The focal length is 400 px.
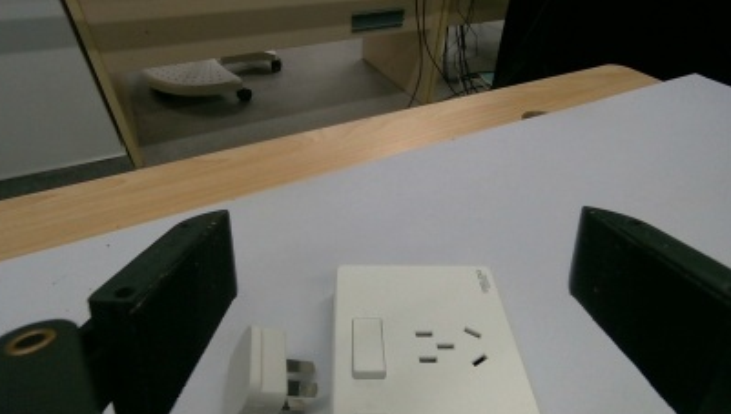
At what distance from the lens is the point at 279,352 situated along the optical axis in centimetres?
16.8

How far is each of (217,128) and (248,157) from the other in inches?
47.84

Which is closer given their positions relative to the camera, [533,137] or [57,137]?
[533,137]

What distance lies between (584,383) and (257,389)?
15.8 centimetres

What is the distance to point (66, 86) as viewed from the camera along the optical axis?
1.04 metres

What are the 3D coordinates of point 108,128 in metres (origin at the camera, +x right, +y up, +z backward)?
(-0.766, 0.234, -1.158)

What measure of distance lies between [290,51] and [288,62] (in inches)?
5.76

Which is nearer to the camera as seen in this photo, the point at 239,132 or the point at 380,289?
the point at 380,289

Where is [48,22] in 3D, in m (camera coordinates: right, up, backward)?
(-0.778, 0.452, -0.948)

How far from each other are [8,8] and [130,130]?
1.307 feet

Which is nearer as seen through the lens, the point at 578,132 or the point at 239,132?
the point at 578,132

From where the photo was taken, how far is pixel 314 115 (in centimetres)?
156.4

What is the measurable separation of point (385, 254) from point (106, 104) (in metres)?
1.23

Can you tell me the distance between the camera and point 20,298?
21.5 cm

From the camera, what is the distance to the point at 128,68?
1.11 metres

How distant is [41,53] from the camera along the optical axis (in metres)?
0.98

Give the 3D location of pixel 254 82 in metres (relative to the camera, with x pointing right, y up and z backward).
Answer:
(-0.499, 0.556, -1.760)

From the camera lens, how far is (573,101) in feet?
1.56

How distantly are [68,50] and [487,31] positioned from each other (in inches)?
72.26

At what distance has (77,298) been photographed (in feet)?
0.71

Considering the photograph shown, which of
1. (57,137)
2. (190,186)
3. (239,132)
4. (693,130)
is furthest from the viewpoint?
(239,132)

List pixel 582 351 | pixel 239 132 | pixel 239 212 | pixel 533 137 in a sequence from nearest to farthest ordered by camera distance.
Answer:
pixel 582 351 → pixel 239 212 → pixel 533 137 → pixel 239 132

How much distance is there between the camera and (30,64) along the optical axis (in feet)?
3.21
